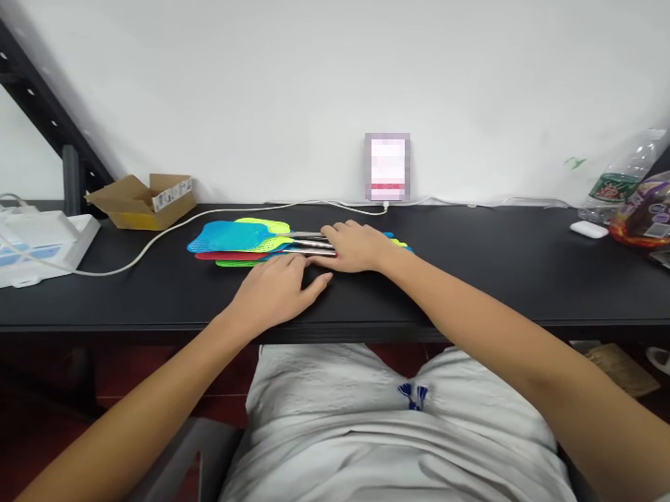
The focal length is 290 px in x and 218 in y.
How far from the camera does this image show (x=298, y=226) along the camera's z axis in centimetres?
65.4

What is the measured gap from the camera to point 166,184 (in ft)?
2.19

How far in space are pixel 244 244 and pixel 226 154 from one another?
1.028ft

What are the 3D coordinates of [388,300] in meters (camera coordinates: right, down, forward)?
(0.077, 0.090, 0.407)

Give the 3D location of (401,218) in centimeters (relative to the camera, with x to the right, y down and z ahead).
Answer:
(15.1, -9.8, 63.9)

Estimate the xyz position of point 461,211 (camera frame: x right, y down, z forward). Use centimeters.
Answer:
(29.2, -12.1, 63.6)

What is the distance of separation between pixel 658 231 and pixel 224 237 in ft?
2.33

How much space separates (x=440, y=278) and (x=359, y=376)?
9.86 inches

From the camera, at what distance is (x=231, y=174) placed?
2.163 feet

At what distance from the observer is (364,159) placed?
582 mm

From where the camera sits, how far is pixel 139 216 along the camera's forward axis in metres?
0.56

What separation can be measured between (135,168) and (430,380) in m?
0.77

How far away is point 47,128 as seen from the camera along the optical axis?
0.58 meters

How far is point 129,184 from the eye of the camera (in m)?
0.61

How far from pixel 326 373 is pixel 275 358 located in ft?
0.31

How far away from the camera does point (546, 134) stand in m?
0.52

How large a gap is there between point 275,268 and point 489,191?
52.7cm

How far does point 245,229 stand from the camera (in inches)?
19.79
